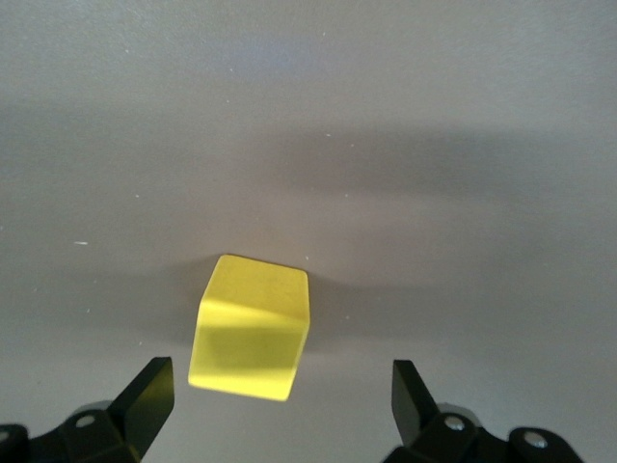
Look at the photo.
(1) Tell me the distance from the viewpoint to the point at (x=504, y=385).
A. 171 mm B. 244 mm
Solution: B
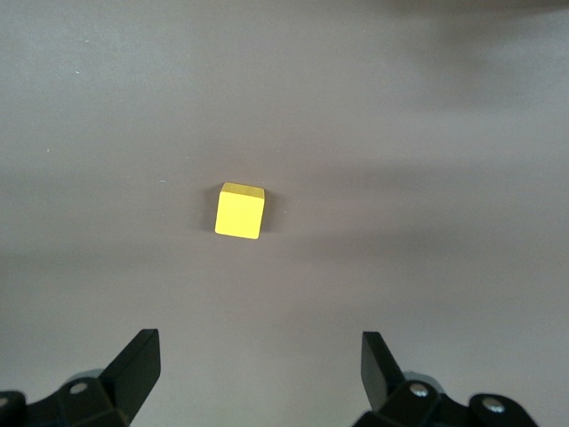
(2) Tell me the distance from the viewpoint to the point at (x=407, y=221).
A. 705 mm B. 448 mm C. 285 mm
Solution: B
